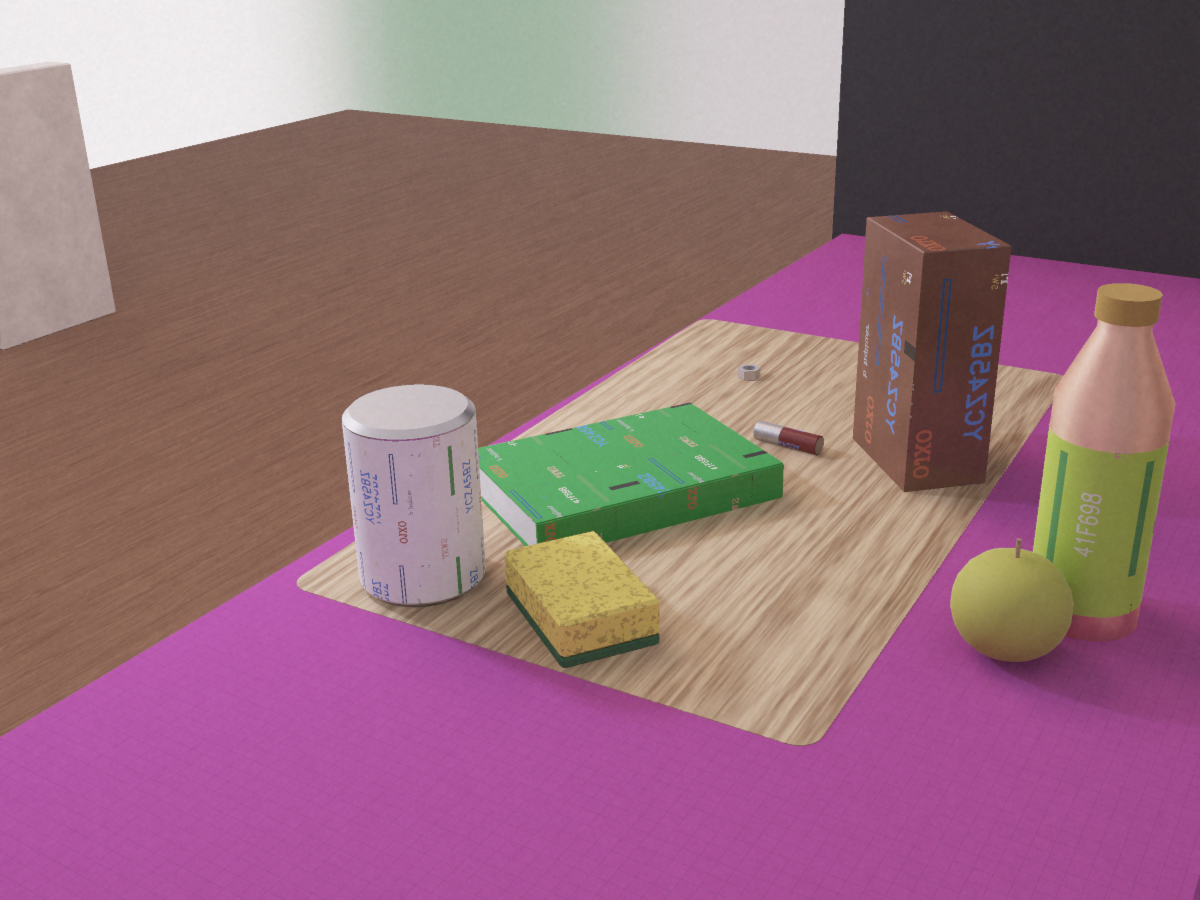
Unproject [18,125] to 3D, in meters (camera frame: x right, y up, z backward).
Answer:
(-1.500, 0.837, -3.350)

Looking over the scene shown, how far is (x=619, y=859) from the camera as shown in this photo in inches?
21.59

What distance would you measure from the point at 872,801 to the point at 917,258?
1.185 ft

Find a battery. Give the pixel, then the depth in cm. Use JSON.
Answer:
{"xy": [788, 437], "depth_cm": 91.9}

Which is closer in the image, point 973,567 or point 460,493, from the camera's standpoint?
point 973,567

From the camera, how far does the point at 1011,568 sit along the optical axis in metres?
0.656

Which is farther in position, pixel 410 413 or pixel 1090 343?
pixel 410 413

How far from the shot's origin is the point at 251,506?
2.566 metres

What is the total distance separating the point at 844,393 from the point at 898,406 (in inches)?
6.67

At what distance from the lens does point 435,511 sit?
28.06 inches

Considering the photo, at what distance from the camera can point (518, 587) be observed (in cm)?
72.5

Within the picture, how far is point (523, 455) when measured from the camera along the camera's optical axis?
34.09 inches

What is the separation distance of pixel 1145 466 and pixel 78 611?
196.5cm

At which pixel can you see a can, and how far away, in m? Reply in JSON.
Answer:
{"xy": [415, 494], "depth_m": 0.705}

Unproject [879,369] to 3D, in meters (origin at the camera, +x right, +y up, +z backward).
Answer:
(0.189, 0.054, -0.878)

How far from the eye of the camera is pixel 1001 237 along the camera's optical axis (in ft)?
4.484

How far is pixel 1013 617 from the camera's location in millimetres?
647

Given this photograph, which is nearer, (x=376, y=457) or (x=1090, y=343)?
(x=1090, y=343)

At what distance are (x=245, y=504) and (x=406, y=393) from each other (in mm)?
1932
